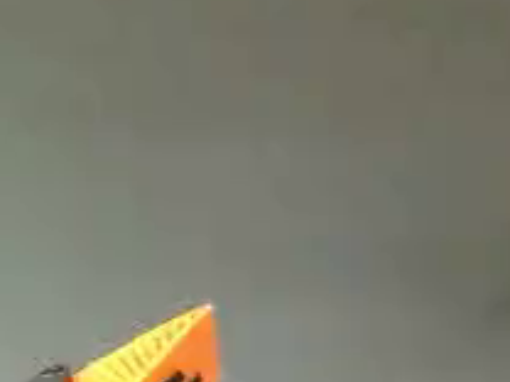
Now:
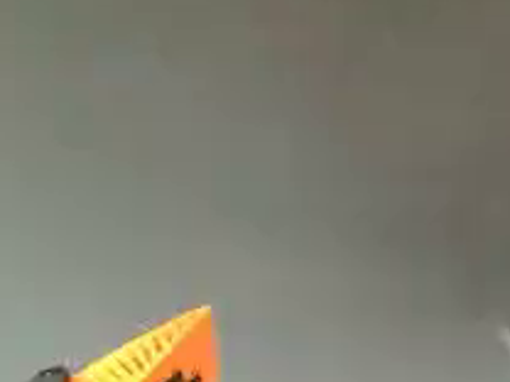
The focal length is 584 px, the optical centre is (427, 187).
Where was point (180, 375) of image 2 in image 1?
on the gripper
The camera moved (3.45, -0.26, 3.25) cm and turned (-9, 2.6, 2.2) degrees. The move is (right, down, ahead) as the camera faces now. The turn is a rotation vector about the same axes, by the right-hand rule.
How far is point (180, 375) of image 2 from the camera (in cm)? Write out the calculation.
Same point in image 1: it moves with the camera, so can't triangulate
Estimated depth ≈ 16.5 cm
